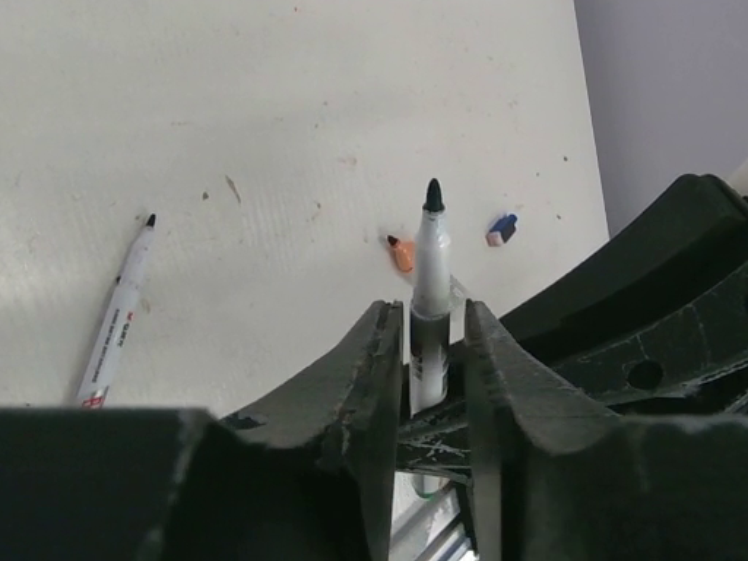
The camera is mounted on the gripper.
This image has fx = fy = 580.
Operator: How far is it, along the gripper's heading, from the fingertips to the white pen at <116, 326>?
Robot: Around 0.042 meters
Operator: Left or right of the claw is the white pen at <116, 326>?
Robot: Left
